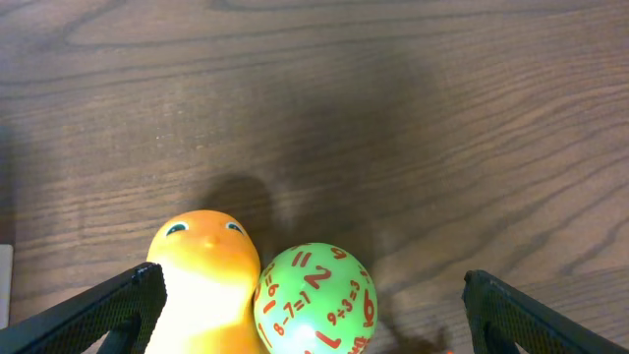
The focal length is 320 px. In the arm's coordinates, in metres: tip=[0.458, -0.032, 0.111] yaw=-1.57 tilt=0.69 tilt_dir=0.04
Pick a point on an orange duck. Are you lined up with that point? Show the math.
Orange duck: at (204, 280)
Going straight down, the gripper lands at: (315, 281)
Offset right in the picture ≈ -0.052 m
Offset up in the picture ≈ 0.000 m
Picture right, in the arm's axes = (cos(yaw), sin(yaw)) = (cos(-1.57), sin(-1.57)) = (0.001, -1.000)
Picture up, in the arm's axes = (-sin(yaw), cos(yaw)) = (1.000, 0.001)
Move = offset right × picture right + offset up × picture up = -0.052 × (0.001, -1.000) + 0.000 × (1.000, 0.001) = (0.000, 0.052) m
Target = tip + move = (0.458, -0.032) + (0.000, 0.052) = (0.458, 0.020) m
Length of the move = √(0.000² + 0.052²) = 0.052 m
Lined up (within 0.02 m)? 0.052 ≥ 0.02, so no
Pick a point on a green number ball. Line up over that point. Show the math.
Green number ball: at (314, 300)
Going straight down, the gripper lands at: (315, 281)
Offset right in the picture ≈ 0.000 m
Offset up in the picture ≈ -0.008 m
Picture right, in the arm's axes = (cos(yaw), sin(yaw)) = (cos(-1.57), sin(-1.57)) = (0.001, -1.000)
Picture up, in the arm's axes = (-sin(yaw), cos(yaw)) = (1.000, 0.001)
Move = offset right × picture right + offset up × picture up = 0.000 × (0.001, -1.000) + (-0.008) × (1.000, 0.001) = (-0.008, 0.000) m
Target = tip + move = (0.458, -0.032) + (-0.008, 0.000) = (0.450, -0.032) m
Length of the move = √((-0.008)² + 0.000²) = 0.008 m
Lined up already (within 0.02 m)? 0.008 < 0.02, so yes
